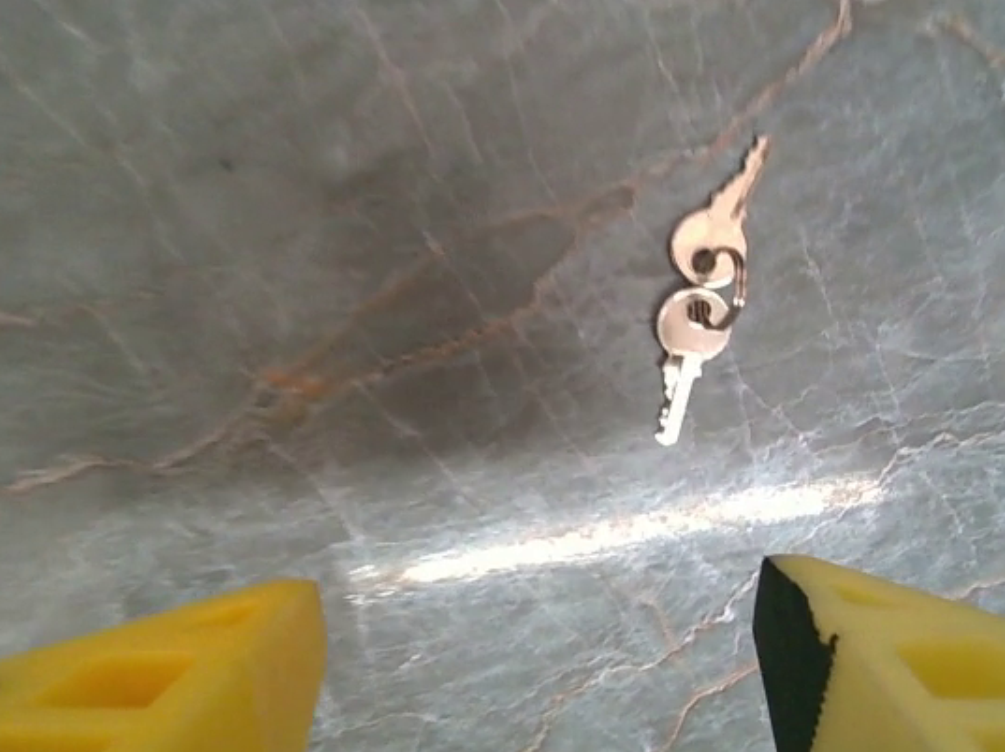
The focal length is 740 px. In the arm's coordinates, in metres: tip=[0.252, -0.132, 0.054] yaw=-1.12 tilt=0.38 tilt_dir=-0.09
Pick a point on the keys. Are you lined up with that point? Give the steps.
Keys: pixel (702, 294)
Where the gripper would land: (490, 479)
Offset right in the image ≈ 0.041 m
Offset up in the image ≈ 0.034 m
Image right, in the arm's axes = (cos(yaw), sin(yaw)) = (cos(-1.12), sin(-1.12)) = (0.436, -0.900)
Image up, in the arm's axes = (-sin(yaw), cos(yaw)) = (0.900, 0.436)
Move = offset right × image right + offset up × image up = 0.041 × (0.436, -0.900) + 0.034 × (0.900, 0.436) = (0.048, -0.022) m
Target = tip + move = (0.252, -0.132) + (0.048, -0.022) = (0.300, -0.154) m
Distance to move = √(0.048² + (-0.022)²) = 0.053 m
Lined up (within 0.02 m)? 0.053 ≥ 0.02, so no
